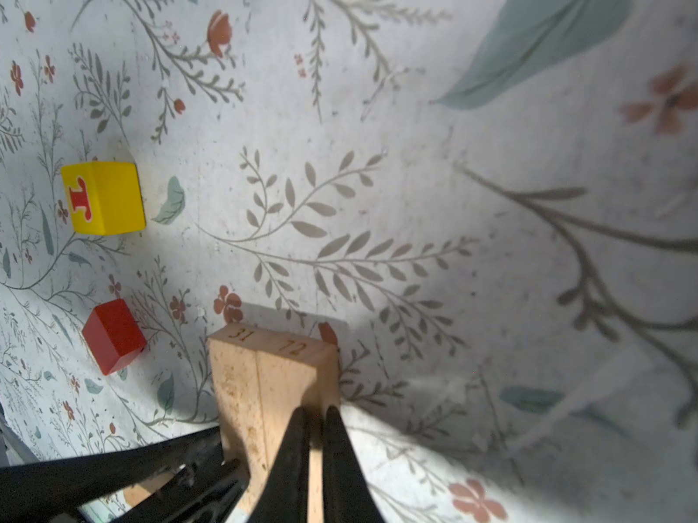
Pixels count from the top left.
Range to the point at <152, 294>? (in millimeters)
about 143 mm
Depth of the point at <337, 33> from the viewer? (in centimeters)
about 7.8 cm
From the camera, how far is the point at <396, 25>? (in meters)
about 0.072 m
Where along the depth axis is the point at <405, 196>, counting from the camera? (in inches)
about 3.2 in
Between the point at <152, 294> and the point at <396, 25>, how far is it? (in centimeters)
about 15.1 cm
